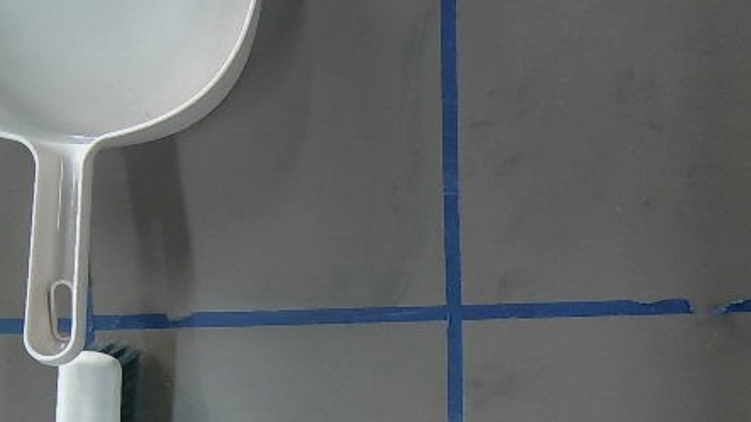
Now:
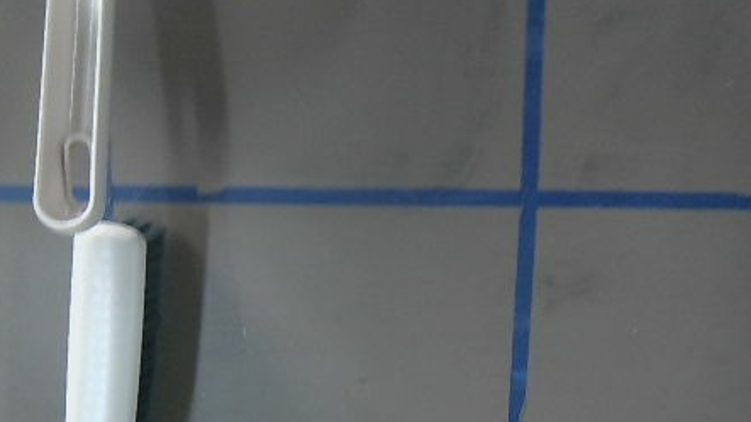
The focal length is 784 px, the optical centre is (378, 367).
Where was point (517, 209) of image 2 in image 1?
[444, 322]
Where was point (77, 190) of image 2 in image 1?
[61, 325]
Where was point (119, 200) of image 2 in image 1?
[99, 329]
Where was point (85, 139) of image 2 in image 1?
[68, 283]
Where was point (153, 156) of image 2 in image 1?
[128, 290]
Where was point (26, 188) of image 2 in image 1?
[17, 322]
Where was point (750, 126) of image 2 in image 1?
[638, 245]
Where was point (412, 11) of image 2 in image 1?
[345, 162]
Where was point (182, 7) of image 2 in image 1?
[150, 166]
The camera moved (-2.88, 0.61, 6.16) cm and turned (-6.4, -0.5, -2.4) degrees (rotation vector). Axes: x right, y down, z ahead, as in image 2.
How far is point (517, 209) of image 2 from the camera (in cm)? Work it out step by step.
Match in image 1: (444, 322)
Lens distortion: small
With the camera's turn undone = (444, 322) rotated by (6.4, 0.5, 2.4) degrees = (455, 236)
Disparity in x = 455 - 517 = -62 px
Pixels from centre = 455 - 378 = 77 px
Depth = (focal length * move right - pixels from centre * move ahead) / disparity = (784 * (-2.88) - 77 * 6.16) / (-62) = (-2257.92 - 474.32) / (-62) = -2732.24 / (-62) = 44.1 cm
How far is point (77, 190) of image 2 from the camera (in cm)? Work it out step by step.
Match in image 1: (61, 325)
Lens distortion: small
With the camera's turn undone = (61, 325) rotated by (6.4, 0.5, 2.4) degrees = (69, 223)
Disparity in y = 223 - 190 = 33 px
Pixels from centre = 223 - 367 = -144 px
Depth = (focal length * move down - pixels from centre * move ahead) / disparity = (784 * 0.61 - (-144) * 6.16) / 33 = (478.24 - (-887.04)) / 33 = 1365.28 / 33 = 41.4 cm
